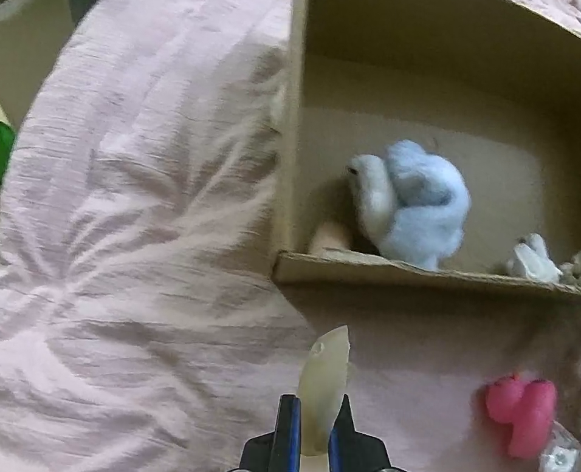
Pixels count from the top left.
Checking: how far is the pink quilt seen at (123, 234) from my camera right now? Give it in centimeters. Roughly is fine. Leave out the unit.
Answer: 23
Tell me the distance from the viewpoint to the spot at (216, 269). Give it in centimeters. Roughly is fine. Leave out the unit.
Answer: 21
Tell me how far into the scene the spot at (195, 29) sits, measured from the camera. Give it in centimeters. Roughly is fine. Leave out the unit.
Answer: 36
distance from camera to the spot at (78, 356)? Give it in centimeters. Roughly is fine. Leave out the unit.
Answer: 19
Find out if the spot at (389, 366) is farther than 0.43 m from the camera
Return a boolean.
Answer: False
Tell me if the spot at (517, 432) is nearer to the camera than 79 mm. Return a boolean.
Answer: False
